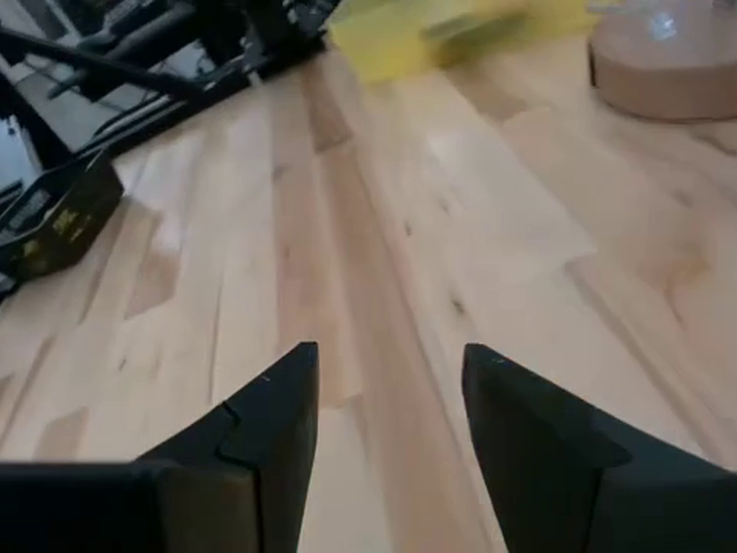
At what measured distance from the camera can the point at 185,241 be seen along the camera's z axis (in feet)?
1.396

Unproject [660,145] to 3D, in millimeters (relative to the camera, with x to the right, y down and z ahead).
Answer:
(162, -73, 281)

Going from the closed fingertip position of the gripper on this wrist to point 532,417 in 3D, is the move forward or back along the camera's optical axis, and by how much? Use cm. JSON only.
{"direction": "back", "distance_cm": 3.6}

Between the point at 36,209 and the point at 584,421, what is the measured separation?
2.098 ft

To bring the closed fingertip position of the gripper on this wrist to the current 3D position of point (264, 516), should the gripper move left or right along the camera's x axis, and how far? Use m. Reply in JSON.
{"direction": "left", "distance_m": 0.018}

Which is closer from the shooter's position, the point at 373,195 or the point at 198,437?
the point at 198,437

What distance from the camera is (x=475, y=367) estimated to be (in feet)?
0.311

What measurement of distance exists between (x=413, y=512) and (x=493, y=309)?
102mm

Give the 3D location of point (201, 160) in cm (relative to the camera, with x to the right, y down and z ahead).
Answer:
(-18.6, -12.9, 54.4)

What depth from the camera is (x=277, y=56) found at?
648 millimetres

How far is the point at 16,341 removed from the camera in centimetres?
42.1

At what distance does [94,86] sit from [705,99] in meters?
1.094

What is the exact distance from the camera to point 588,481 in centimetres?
6.0

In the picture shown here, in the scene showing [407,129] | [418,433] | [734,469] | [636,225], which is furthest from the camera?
[407,129]

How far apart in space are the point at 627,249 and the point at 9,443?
0.397m

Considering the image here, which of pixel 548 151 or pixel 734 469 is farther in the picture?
pixel 548 151

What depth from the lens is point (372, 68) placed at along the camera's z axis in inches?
19.40

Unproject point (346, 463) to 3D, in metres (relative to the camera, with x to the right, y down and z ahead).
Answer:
(-0.010, 0.082, 0.218)

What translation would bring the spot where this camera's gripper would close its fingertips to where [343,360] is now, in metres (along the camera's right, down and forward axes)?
(-0.019, 0.025, 0.151)

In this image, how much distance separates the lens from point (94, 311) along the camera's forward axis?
1.327 feet

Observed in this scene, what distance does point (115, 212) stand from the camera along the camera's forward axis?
21.14 inches

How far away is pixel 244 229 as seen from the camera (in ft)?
1.309

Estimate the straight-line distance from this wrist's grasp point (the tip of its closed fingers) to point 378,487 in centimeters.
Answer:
11.8

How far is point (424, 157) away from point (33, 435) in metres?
0.332

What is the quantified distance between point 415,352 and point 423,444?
49 millimetres

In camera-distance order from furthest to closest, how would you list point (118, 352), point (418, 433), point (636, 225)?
point (118, 352) > point (636, 225) > point (418, 433)

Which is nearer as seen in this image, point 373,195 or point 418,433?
point 418,433
